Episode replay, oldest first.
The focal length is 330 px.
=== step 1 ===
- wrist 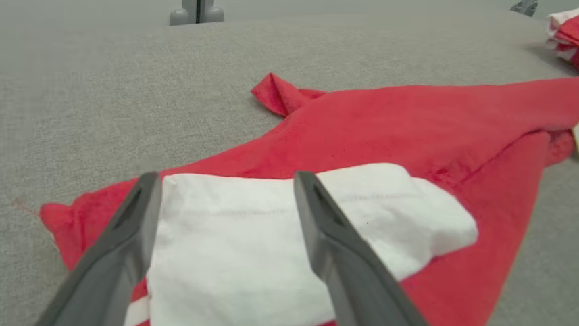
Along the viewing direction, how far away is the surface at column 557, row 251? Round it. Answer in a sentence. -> The picture puts the surface at column 557, row 251 at a depth of 23 centimetres.
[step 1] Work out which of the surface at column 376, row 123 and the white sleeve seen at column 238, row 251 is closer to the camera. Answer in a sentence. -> When the surface at column 376, row 123 and the white sleeve seen at column 238, row 251 are compared by distance to the camera, the closer is the white sleeve seen at column 238, row 251.
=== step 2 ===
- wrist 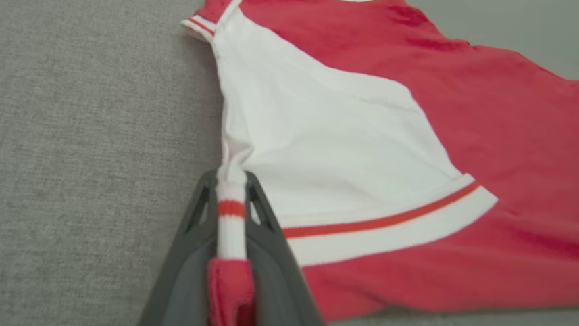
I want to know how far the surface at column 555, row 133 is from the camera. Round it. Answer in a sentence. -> The camera sees the surface at column 555, row 133 at a depth of 28 centimetres.
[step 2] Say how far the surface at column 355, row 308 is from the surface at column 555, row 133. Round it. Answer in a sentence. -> The surface at column 355, row 308 and the surface at column 555, row 133 are 24 centimetres apart.
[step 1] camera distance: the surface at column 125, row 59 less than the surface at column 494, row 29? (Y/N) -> Y.
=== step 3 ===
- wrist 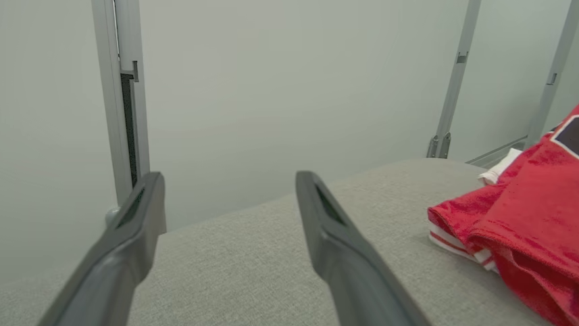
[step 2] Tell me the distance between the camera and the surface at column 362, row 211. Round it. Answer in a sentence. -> The surface at column 362, row 211 appears at a camera distance of 15 centimetres.
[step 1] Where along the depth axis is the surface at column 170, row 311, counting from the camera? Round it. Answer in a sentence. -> The surface at column 170, row 311 lies at roughly 13 centimetres from the camera.
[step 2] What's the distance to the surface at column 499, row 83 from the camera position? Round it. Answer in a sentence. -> The depth of the surface at column 499, row 83 is 30 centimetres.
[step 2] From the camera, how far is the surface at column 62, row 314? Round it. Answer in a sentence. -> Judging by eye, the surface at column 62, row 314 is 10 centimetres from the camera.
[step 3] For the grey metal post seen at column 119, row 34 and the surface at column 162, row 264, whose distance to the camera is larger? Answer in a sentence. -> Given the grey metal post seen at column 119, row 34 and the surface at column 162, row 264, the farther one from the lens is the grey metal post seen at column 119, row 34.
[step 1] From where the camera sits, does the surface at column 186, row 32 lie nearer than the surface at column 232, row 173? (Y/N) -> N.
